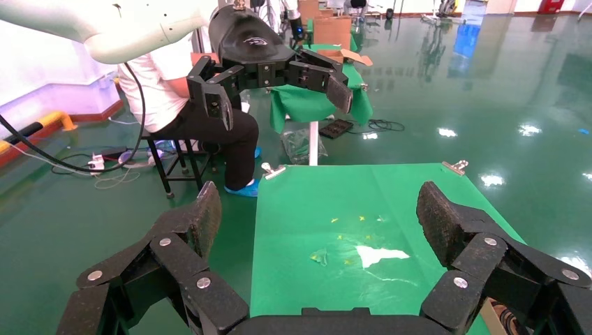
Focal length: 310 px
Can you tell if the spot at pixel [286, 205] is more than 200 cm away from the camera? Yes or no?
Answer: no
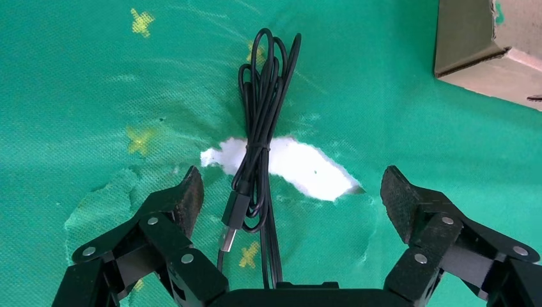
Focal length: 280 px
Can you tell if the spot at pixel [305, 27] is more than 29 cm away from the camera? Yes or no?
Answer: no
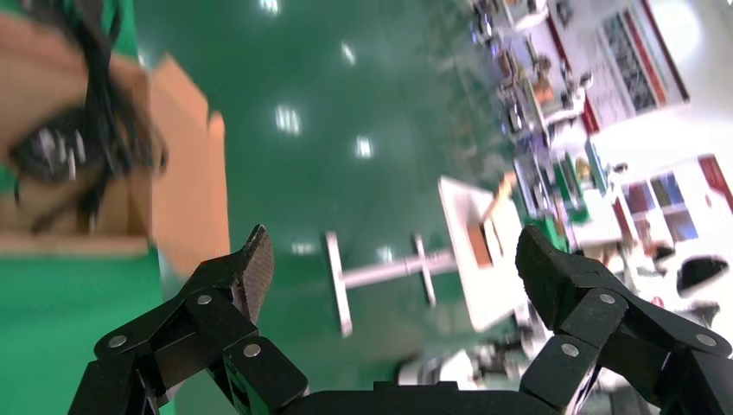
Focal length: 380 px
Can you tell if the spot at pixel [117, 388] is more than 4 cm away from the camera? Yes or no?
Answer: yes
